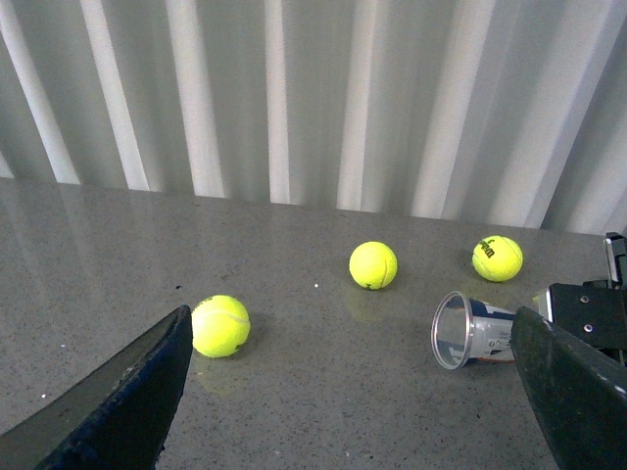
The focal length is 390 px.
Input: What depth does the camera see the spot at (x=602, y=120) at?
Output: 64.8 cm.
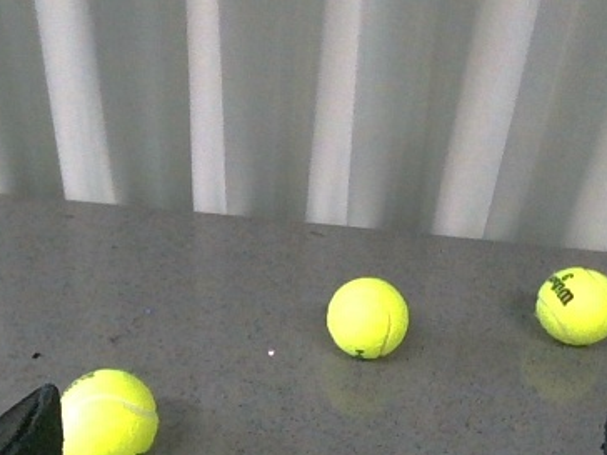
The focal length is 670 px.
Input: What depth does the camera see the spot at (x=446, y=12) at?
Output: 67.4 cm.
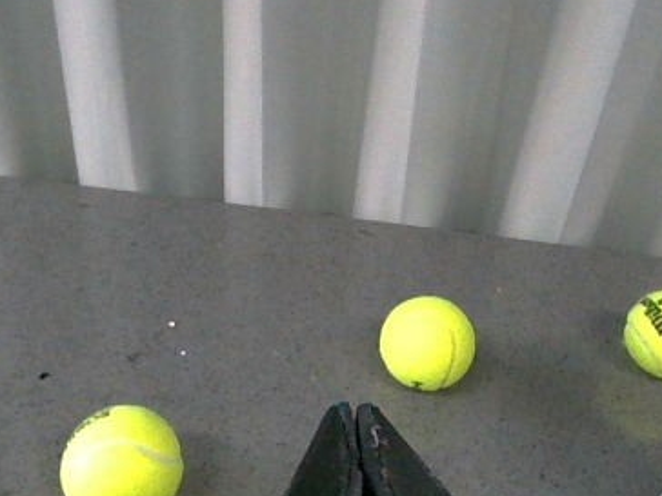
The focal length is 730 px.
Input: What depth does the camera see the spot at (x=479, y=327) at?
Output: 60.1 cm.
